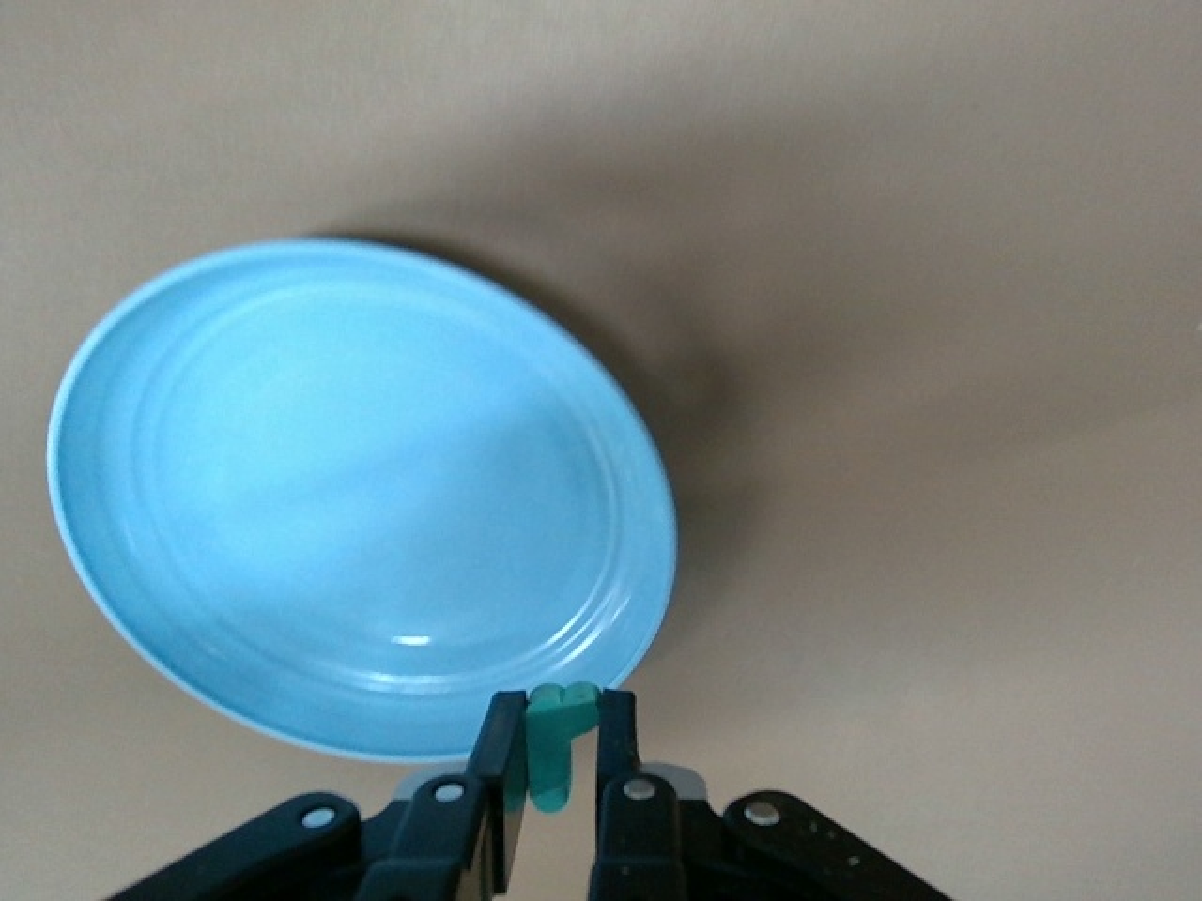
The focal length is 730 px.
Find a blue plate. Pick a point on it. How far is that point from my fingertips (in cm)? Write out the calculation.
Where the fingertips would meet: at (561, 733), depth ≈ 16.4 cm
Blue plate: at (357, 496), depth ≈ 24.9 cm
Ahead = object depth - fingertip depth = 24.9 - 16.4 = 8.5 cm
Right of the fingertips ≈ -7.5 cm
Down from the fingertips ≈ -4.9 cm
Distance = √(ahead² + right² + down²) = √(8.5² + (-7.5)² + (-4.9)²) = 12.3 cm
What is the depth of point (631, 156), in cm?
20.2
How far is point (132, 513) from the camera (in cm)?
24.3
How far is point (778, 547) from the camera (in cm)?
26.2
